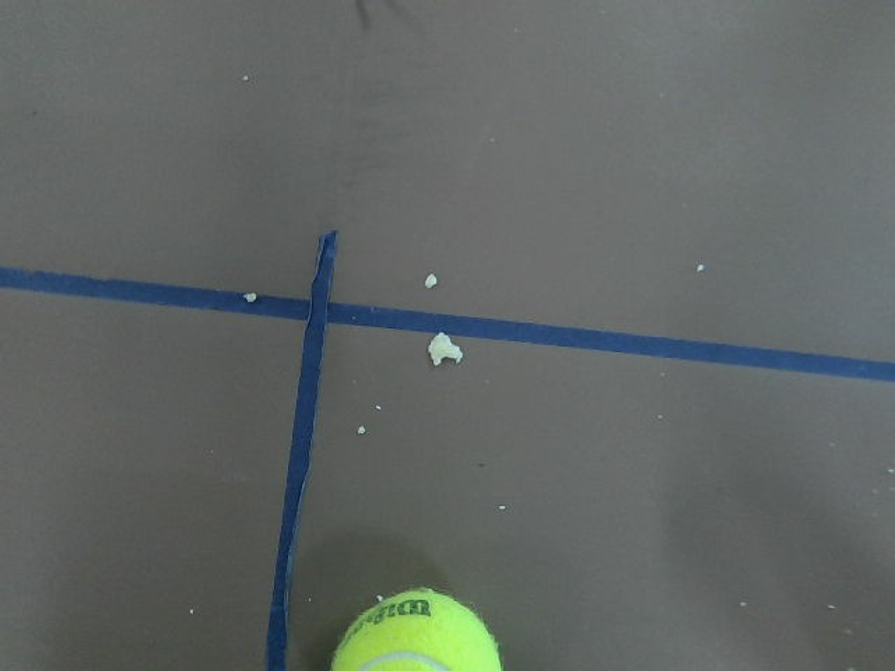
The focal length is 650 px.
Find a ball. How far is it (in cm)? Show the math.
Pixel: (417, 629)
Edge pixels: (348, 629), (487, 629)
Apparent span = 487 - 348 = 139 px
True span ≈ 5.9 cm
Distance from the camera = focal length · true span / apparent span = 650 · 5.9 / 139 = 27.6 cm
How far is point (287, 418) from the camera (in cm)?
30.4
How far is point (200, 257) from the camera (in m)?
0.308
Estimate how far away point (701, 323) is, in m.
0.326
